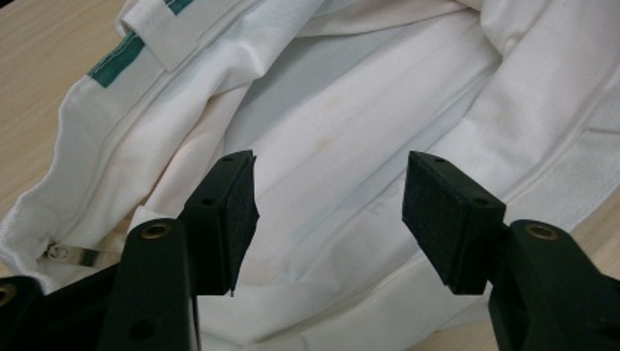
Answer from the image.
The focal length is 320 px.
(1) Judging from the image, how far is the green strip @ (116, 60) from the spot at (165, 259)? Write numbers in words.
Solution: Thirteen centimetres.
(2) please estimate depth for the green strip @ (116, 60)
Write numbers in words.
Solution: Fifteen centimetres.
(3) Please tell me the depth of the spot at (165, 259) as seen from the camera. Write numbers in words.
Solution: Six centimetres.
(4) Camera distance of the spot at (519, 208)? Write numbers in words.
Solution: Fourteen centimetres.
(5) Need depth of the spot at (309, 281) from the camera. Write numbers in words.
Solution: Fourteen centimetres.
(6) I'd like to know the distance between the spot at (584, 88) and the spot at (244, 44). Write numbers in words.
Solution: Eighteen centimetres.
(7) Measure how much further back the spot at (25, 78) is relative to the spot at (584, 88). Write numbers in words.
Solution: Twelve centimetres.
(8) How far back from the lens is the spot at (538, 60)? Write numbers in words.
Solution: Seventeen centimetres.
